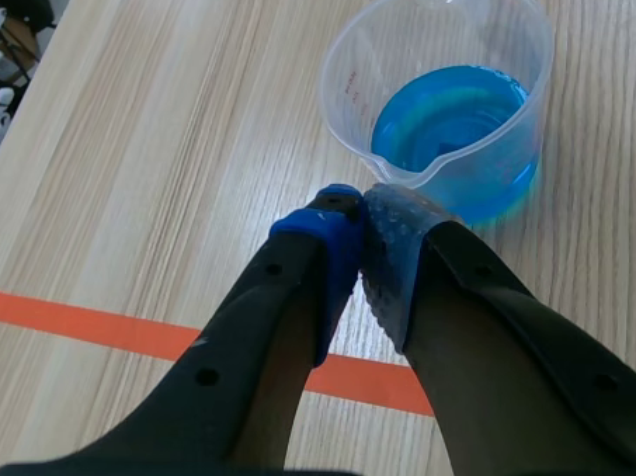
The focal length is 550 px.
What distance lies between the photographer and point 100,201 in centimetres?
38.8

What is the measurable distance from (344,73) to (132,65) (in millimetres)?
259

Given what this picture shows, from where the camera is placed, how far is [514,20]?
0.228 metres

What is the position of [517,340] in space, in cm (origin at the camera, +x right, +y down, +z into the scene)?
(2.7, 1.4, 7.5)

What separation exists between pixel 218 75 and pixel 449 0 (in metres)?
0.200

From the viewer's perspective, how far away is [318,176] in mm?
323

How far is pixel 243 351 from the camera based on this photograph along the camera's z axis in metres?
0.074

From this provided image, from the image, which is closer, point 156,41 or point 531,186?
point 531,186

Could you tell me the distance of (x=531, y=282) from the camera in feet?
0.834

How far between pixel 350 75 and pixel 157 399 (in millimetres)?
208

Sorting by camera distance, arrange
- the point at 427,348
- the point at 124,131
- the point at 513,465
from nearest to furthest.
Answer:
1. the point at 513,465
2. the point at 427,348
3. the point at 124,131

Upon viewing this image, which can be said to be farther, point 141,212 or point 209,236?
point 141,212

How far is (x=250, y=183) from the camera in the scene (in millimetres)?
342

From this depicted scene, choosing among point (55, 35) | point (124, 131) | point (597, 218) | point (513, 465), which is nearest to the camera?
point (513, 465)

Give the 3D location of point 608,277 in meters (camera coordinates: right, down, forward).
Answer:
(0.127, 0.017, 0.243)

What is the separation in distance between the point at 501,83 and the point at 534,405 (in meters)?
0.217

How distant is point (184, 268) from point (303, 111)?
0.123 meters

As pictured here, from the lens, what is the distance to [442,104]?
0.903 feet

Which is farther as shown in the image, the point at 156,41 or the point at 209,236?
the point at 156,41

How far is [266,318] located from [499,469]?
0.132ft

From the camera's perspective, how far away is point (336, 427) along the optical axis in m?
0.263

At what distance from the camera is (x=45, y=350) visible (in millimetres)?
354

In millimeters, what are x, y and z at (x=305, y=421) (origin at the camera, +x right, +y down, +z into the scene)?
(-6, 89, 270)
